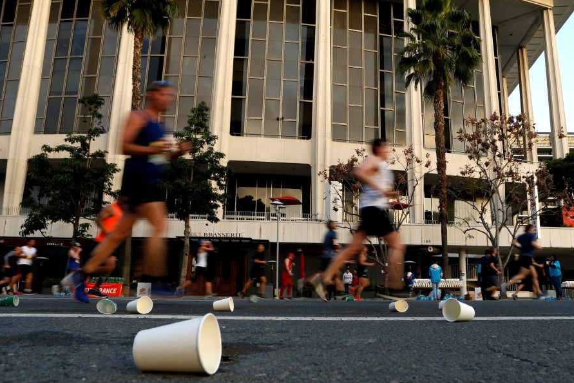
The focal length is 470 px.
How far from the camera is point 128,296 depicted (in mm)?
21130

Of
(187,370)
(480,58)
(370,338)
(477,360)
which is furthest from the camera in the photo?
(480,58)

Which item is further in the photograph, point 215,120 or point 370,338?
point 215,120

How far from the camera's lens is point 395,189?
101 ft

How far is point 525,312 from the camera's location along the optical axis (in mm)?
8060

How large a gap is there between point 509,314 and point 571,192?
1485 inches

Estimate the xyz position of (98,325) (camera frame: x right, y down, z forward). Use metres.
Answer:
(-1.98, 1.41, 4.95)

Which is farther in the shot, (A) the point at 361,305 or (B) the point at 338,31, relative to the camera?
(B) the point at 338,31

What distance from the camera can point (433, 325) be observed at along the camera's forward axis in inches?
216

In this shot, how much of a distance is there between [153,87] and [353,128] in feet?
101

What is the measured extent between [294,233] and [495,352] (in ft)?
86.5

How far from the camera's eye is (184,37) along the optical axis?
3454 centimetres

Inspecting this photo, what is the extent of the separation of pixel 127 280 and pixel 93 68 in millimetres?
19856

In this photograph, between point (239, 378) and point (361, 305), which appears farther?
point (361, 305)

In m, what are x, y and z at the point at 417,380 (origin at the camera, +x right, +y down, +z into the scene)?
(0.70, 1.02, 2.53)

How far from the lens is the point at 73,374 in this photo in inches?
101

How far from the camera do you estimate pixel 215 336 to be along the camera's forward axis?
260cm

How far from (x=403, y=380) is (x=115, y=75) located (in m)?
34.9

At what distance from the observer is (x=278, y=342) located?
3914mm

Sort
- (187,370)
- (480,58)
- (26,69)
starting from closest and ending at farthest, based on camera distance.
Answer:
(187,370) < (480,58) < (26,69)

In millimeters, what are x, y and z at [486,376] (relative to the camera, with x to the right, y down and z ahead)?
(1131, 1049, 2673)

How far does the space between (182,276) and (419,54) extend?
1755 centimetres

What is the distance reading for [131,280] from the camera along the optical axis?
29569 mm
